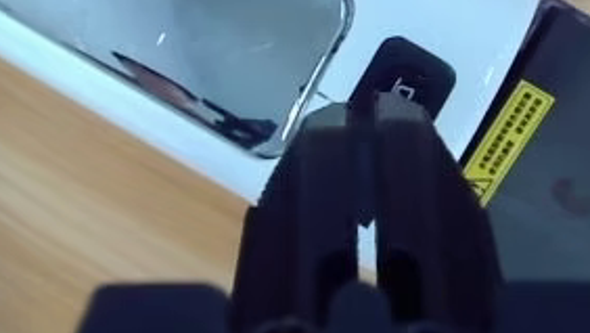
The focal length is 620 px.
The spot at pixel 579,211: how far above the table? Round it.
7 inches.
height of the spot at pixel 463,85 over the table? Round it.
9 inches.
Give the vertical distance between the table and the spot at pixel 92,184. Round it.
0 inches.
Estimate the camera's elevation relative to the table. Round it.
15 inches.
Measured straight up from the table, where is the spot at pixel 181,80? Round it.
9 inches.
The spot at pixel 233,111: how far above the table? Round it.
9 inches.
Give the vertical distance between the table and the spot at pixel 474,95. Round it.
9 inches.
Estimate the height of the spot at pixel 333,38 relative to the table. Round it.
9 inches.
